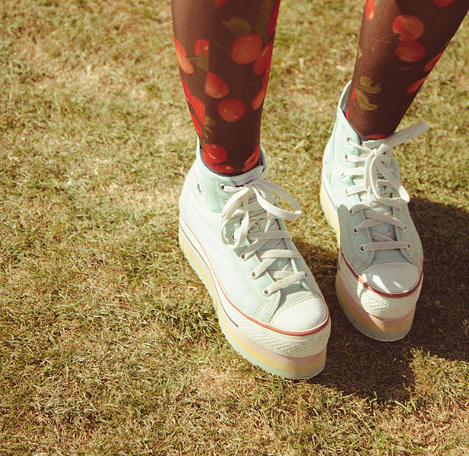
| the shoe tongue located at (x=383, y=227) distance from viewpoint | 86 centimeters |
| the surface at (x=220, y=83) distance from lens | 68 centimeters |
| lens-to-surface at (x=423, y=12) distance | 72 centimeters |
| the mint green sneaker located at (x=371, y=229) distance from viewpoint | 86 centimeters |
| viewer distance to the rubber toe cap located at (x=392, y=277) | 82 centimeters |
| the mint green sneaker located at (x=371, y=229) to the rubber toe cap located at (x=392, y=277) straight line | 7 centimeters |
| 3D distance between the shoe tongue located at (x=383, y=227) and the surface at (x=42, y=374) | 43 centimeters |
